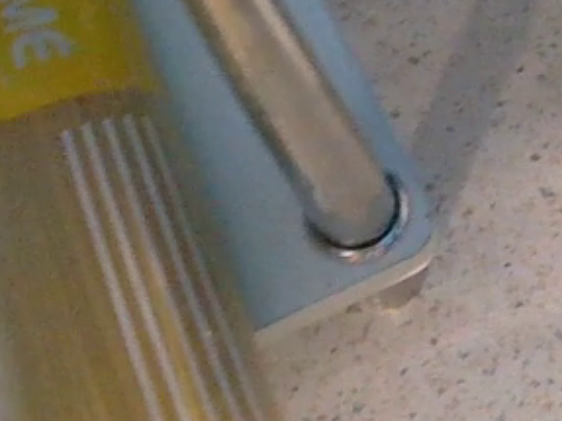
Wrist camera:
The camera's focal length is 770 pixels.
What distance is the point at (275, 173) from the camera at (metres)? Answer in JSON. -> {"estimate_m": 0.24}
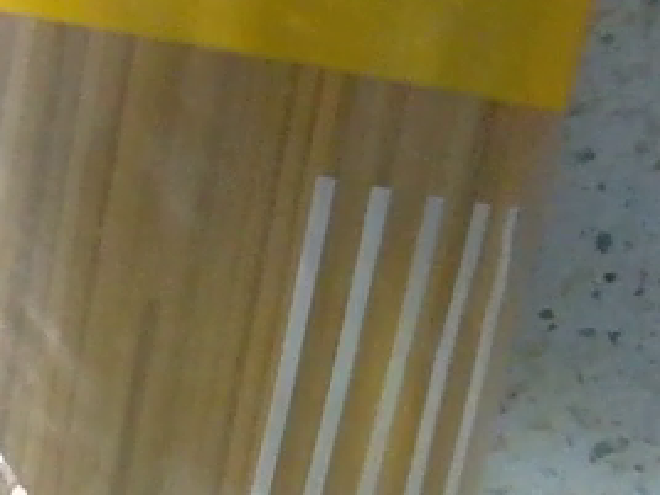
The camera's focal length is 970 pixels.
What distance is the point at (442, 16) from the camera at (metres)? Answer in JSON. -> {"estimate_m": 0.10}
